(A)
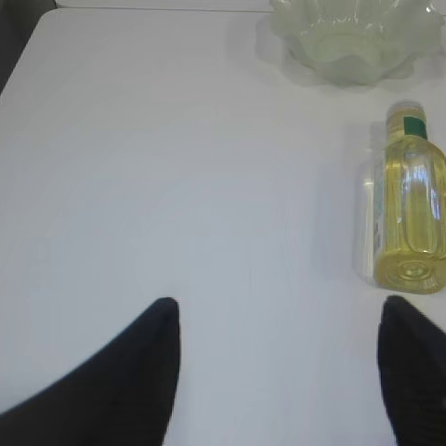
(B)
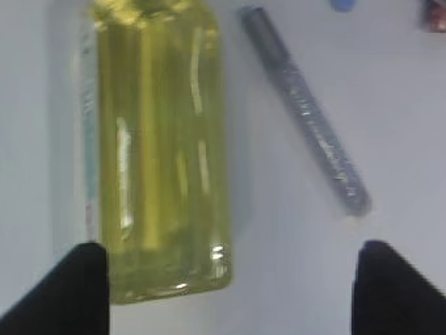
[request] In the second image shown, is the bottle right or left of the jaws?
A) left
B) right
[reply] A
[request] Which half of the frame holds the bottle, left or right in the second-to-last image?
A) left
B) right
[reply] B
